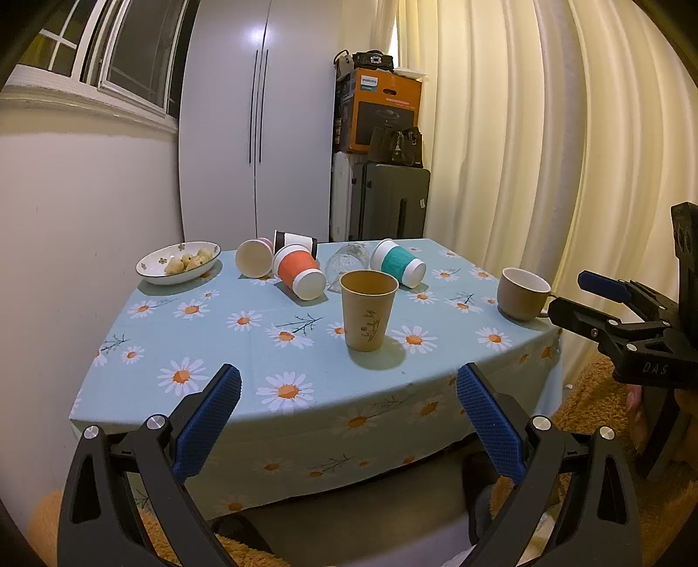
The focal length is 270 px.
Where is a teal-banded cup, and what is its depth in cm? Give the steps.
Position in the image: (391, 258)
Edges: (374, 250), (424, 275)
Apparent size = √((424 − 374)² + (275 − 250)²) = 56 px
Physical size ≈ 10.8 cm
Depth = focal length × physical size ÷ apparent size = 270 × 10.8 ÷ 56 = 52.1 cm
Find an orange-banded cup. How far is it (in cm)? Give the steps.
Position in the image: (294, 264)
Edges: (287, 286), (313, 258)
Apparent size = √((313 − 287)² + (286 − 258)²) = 38 px
Physical size ≈ 6.3 cm
Depth = focal length × physical size ÷ apparent size = 270 × 6.3 ÷ 38 = 44.8 cm
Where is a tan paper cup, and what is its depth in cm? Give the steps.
Position in the image: (364, 329)
Edges: (351, 348), (372, 270)
Apparent size = √((372 − 351)² + (348 − 270)²) = 81 px
Physical size ≈ 10.3 cm
Depth = focal length × physical size ÷ apparent size = 270 × 10.3 ÷ 81 = 34.3 cm
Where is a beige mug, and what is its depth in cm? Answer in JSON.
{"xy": [524, 292], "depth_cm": 38.1}
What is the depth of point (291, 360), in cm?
31.5
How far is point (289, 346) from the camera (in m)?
0.338
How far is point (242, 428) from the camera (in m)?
0.231
